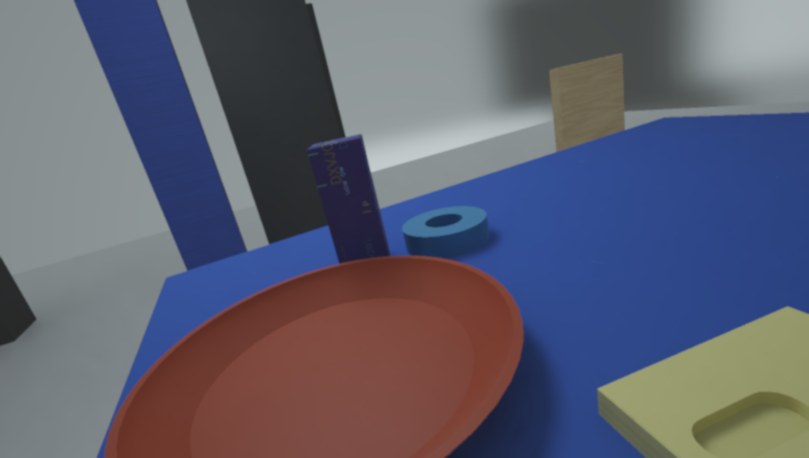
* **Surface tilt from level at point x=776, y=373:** 0 deg
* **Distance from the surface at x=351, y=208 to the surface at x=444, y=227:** 0.08 m
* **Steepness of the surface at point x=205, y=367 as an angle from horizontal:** 39 deg
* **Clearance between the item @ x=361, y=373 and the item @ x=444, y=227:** 0.04 m
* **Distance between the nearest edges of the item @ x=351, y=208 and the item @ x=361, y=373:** 0.02 m
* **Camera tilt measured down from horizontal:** 18 deg
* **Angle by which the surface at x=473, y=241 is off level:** 90 deg
